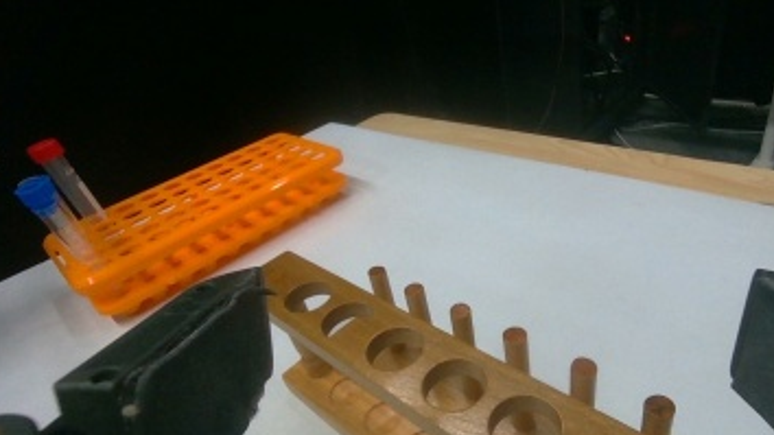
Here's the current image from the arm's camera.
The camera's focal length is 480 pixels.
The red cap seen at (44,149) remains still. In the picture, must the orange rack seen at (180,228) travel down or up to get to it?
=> Up
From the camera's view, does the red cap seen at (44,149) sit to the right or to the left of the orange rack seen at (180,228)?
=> Left
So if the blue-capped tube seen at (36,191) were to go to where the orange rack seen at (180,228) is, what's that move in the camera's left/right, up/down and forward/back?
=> Right: 51 millimetres, down: 19 millimetres, forward: 74 millimetres
